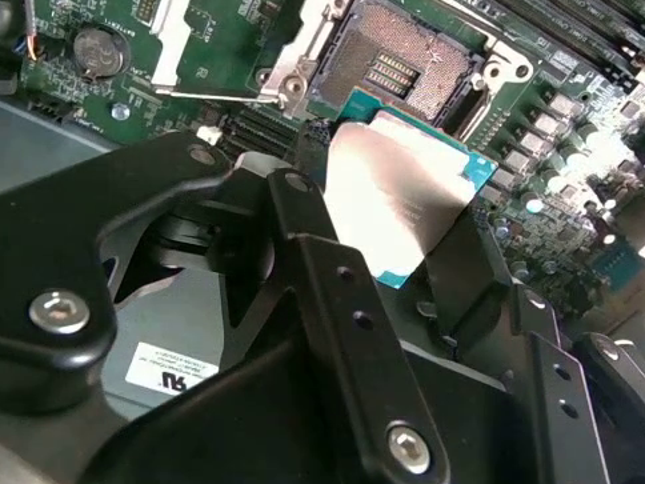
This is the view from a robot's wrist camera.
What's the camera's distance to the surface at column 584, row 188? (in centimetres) 24.9
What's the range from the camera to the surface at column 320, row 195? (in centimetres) 11.3
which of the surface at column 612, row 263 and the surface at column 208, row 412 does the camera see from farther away surface at column 612, row 263
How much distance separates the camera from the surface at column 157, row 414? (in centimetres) 6.3
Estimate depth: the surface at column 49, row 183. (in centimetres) 8.1
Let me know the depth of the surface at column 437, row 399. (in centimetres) 8.3
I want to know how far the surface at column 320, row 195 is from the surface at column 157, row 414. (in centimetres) 6.1
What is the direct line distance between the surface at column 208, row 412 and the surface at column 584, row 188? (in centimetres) 23.7
